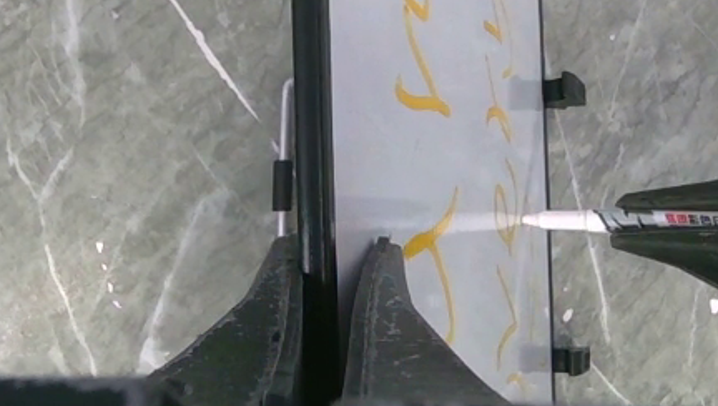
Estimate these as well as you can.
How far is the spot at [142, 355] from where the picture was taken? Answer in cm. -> 36.2 centimetres.
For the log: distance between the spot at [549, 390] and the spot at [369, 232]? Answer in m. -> 0.297 metres.
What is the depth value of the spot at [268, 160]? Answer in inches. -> 14.9 inches.
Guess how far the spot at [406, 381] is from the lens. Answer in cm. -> 7.8 centimetres.
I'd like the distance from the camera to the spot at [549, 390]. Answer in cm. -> 40.0 centimetres.
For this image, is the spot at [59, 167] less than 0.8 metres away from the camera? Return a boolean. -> True
